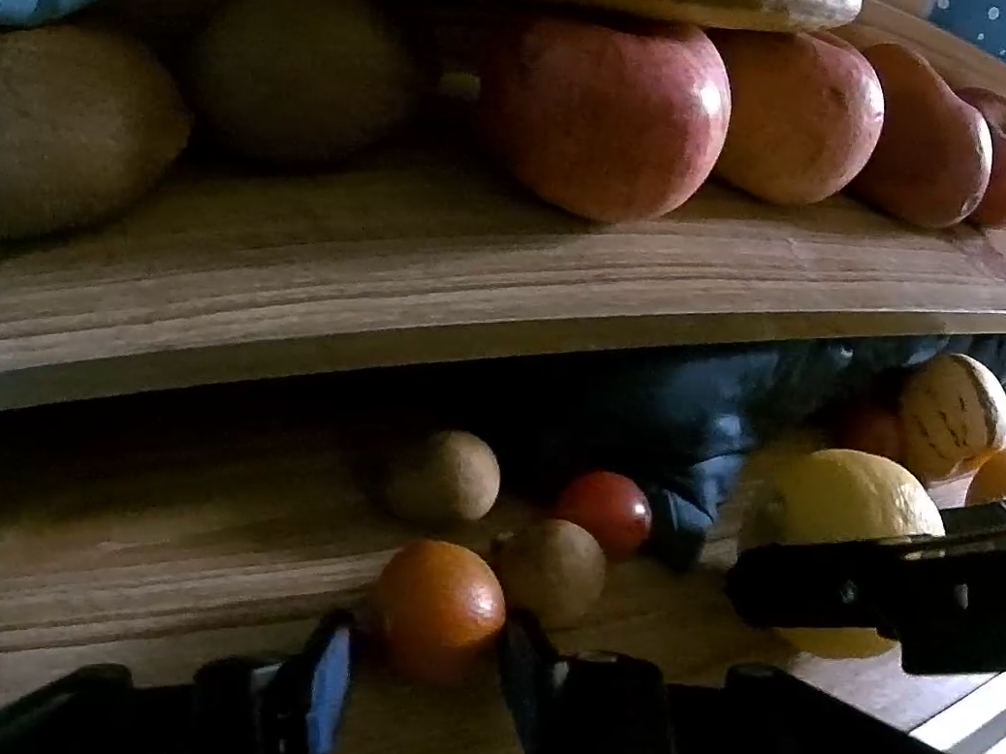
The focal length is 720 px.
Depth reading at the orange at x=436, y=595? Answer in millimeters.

145

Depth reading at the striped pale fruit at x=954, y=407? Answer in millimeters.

202

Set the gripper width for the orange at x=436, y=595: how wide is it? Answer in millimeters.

26

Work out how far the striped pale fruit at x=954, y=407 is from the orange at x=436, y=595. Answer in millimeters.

195

